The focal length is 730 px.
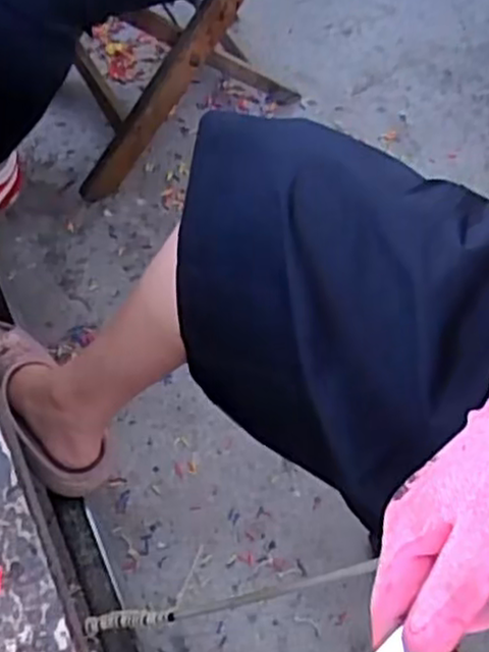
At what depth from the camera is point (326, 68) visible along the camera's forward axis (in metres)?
1.326

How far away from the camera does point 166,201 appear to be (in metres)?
1.193

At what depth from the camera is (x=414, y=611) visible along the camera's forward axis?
1.035 feet

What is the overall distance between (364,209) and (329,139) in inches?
2.41

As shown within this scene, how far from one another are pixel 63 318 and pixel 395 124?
2.116 ft

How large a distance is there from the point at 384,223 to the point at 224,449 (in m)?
0.555

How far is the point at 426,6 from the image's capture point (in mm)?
1396

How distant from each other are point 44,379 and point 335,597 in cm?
42.7

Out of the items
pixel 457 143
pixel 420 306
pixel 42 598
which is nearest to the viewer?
pixel 42 598

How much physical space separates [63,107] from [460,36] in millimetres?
746

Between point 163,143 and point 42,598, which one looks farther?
point 163,143

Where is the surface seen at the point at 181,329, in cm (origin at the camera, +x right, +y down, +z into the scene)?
(-5.5, 0.2, 65.2)

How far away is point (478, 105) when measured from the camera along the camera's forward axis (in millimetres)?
1273

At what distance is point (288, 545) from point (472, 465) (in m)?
0.647

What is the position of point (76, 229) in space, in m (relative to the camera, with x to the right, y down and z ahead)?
(-0.267, -0.154, 1.169)

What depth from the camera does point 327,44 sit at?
136.0cm

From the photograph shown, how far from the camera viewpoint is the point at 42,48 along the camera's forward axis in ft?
2.397

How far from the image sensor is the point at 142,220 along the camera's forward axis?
1173 millimetres

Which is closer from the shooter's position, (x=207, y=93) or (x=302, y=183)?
(x=302, y=183)

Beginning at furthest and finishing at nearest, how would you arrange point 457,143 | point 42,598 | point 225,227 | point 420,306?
point 457,143
point 225,227
point 420,306
point 42,598

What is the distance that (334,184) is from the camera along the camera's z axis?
0.513m

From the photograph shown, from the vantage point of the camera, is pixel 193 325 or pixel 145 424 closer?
pixel 193 325

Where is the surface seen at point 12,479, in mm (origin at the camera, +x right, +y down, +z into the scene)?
(-124, 81, 402)
